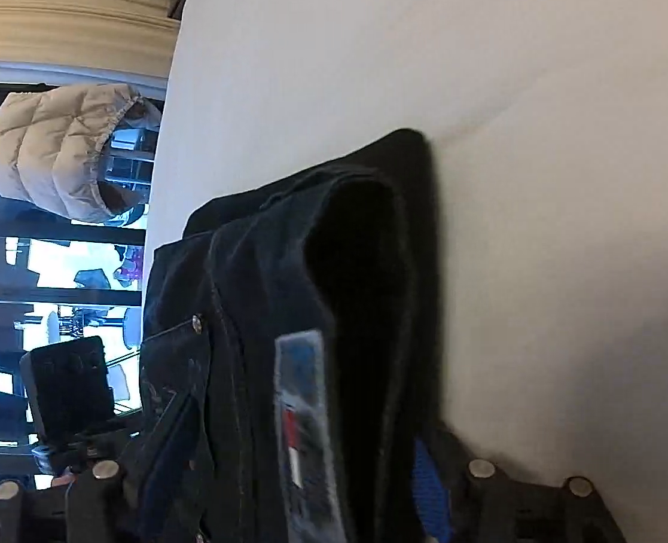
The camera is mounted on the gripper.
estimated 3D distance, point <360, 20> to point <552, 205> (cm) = 13
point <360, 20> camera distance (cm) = 15
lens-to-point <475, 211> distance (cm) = 10
